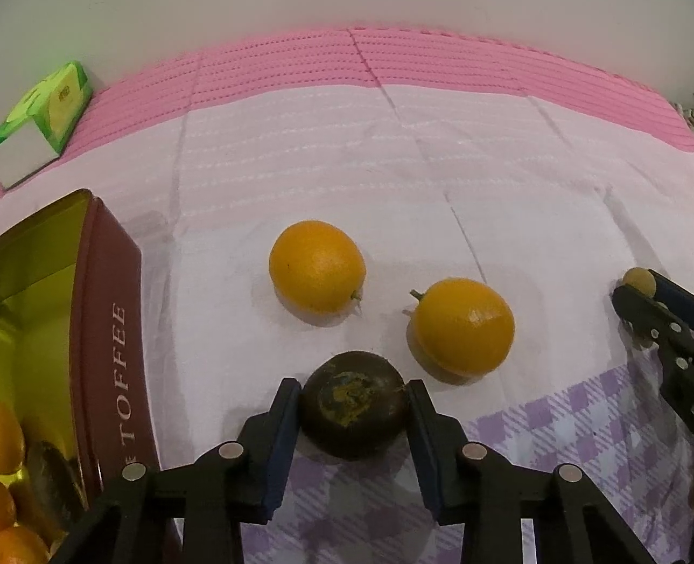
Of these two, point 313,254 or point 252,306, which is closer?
point 313,254

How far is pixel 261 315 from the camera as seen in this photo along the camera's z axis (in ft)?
0.457

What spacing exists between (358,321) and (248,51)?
1.006 ft

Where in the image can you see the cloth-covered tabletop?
(457, 164)

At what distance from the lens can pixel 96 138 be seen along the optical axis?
217 mm

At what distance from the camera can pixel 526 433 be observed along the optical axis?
4.51 inches

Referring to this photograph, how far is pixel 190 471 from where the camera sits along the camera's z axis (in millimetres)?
68

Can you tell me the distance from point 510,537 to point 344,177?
0.577 feet

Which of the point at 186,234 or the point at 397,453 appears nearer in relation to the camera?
the point at 397,453

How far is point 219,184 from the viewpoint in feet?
0.581

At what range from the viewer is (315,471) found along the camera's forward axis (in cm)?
10.9

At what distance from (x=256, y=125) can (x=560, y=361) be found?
23.0cm

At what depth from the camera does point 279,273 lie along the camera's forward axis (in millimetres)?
124

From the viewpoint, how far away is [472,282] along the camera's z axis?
0.384 ft

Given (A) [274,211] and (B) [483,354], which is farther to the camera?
(A) [274,211]

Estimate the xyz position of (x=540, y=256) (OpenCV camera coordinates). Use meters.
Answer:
(0.105, -0.015, 0.158)

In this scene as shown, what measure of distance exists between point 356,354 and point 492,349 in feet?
0.160

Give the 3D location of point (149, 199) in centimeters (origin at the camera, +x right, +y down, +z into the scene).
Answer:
(-12.1, -5.2, 17.4)
